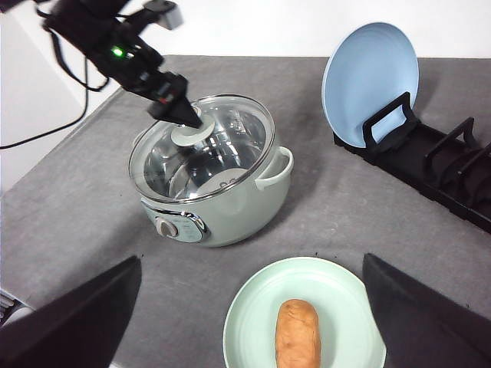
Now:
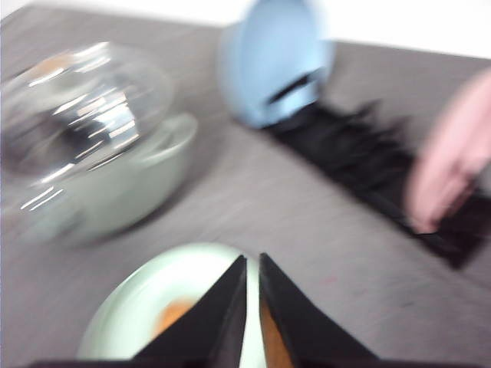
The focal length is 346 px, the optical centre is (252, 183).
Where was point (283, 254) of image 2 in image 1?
hidden
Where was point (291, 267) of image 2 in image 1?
hidden
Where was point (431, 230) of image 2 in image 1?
out of view
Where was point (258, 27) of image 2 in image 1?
[352, 61]
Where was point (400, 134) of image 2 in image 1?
out of view
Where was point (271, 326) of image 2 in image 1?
on the gripper
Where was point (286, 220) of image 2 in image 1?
[384, 236]
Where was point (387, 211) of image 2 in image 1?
[490, 229]
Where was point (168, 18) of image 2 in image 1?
[270, 55]
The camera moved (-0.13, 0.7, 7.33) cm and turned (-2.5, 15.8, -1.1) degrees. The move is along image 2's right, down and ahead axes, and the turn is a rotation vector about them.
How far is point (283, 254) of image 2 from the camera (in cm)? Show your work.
Same point in image 1: hidden, so can't triangulate
Depth ≈ 44.1 cm
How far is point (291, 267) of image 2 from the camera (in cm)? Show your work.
Same point in image 1: hidden, so can't triangulate
Depth ≈ 43.0 cm
